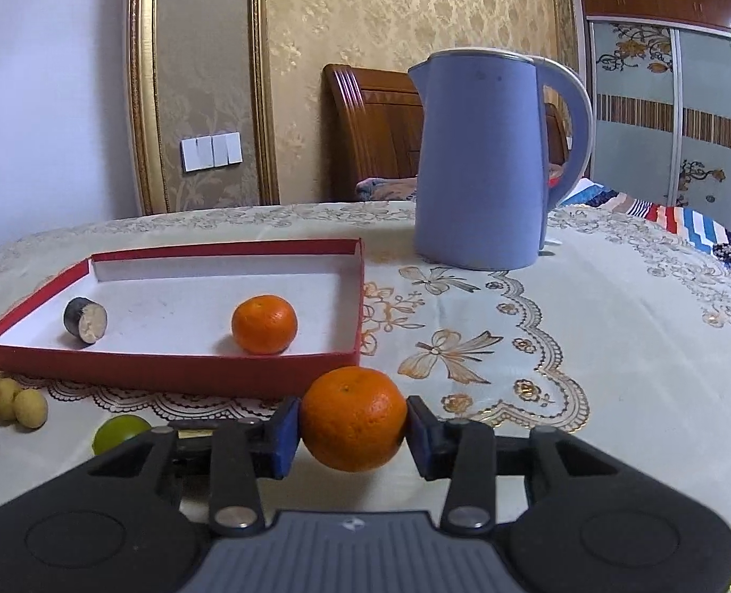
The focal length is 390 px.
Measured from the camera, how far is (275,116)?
3.678 ft

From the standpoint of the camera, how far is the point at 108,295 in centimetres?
35.4

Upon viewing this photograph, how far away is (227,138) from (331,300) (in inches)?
34.48

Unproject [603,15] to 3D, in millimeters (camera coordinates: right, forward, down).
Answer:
(2072, 2296, -2431)

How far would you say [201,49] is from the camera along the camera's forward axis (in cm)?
86.2

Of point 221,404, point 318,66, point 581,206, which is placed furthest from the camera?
point 318,66

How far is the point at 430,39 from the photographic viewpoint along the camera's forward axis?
1.420 metres

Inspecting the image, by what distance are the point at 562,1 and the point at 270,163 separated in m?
2.560

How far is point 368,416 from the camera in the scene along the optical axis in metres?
0.117

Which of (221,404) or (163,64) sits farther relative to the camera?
(163,64)

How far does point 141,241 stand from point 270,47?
0.848 meters

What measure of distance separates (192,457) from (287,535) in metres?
0.046

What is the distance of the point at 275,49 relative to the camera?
1.040m

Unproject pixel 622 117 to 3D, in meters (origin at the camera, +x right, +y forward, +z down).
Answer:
(2.202, 2.614, -1.542)

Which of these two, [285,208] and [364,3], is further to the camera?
[364,3]

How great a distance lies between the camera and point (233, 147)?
102.0 cm

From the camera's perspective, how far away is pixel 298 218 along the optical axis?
59.1 centimetres
